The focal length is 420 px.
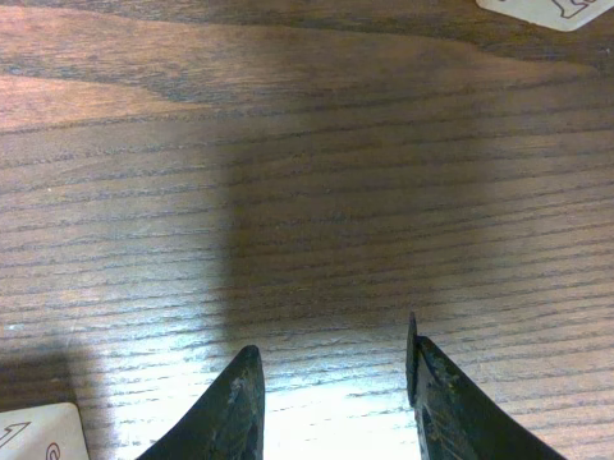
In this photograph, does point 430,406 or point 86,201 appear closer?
point 430,406

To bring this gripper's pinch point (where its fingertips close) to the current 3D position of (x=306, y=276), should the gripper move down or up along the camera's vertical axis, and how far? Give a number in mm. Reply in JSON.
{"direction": "up", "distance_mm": 22}

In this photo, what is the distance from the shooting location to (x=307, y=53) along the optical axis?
108 millimetres

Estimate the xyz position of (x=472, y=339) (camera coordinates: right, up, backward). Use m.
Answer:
(0.046, -0.030, -0.113)

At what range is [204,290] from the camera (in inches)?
4.47

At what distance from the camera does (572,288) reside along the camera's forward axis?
0.11 metres

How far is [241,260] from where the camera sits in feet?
0.37

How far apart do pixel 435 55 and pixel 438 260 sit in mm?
54

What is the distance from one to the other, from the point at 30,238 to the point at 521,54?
13.9 centimetres

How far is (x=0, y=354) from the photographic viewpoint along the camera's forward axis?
0.379 ft

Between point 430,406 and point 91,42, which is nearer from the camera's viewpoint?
point 430,406

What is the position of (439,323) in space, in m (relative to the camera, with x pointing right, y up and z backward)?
(0.037, -0.026, -0.113)

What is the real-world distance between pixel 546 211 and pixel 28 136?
5.49 inches

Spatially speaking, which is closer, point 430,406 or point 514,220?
point 430,406

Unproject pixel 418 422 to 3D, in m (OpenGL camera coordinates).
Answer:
(0.024, -0.041, -0.086)

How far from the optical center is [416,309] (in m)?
0.11

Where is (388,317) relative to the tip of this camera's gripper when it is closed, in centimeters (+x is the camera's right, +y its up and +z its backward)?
(1.8, 1.0, -1.8)

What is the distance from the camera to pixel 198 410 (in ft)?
0.22

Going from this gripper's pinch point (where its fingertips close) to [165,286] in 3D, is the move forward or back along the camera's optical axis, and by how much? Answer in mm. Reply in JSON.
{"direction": "forward", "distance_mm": 18}

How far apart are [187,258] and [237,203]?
0.02 meters

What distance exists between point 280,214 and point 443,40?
0.206 feet

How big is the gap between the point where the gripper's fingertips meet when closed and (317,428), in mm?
30

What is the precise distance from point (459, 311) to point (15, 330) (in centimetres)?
12.1

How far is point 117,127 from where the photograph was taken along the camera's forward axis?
0.11 metres

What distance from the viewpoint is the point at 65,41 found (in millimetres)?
109
